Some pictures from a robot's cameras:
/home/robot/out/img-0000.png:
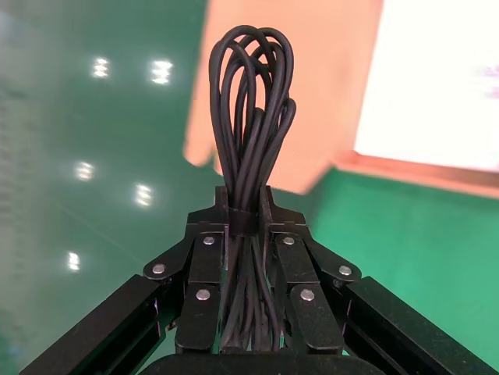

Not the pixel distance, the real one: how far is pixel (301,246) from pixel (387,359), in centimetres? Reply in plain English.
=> Around 4.2 cm, point to point.
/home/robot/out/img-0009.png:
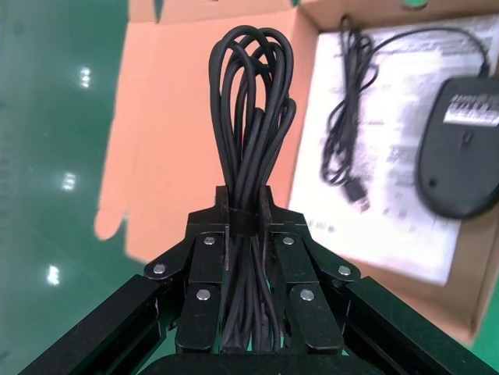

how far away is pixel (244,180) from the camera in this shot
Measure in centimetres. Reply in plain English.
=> Looks like 15.4 cm.
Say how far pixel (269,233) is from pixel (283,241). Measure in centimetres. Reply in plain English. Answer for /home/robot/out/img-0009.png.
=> roughly 1.1 cm
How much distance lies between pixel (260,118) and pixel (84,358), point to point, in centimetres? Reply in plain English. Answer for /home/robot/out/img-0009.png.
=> Roughly 11.4 cm in a straight line.
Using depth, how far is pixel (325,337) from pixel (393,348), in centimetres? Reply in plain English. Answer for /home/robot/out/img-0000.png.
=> Best guess: 2.3 cm.
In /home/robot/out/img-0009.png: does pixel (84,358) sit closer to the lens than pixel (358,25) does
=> yep
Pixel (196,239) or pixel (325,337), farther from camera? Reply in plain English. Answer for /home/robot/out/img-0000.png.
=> Farther: pixel (196,239)
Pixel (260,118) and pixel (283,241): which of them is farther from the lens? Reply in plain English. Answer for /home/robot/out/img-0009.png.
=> Looks like pixel (260,118).
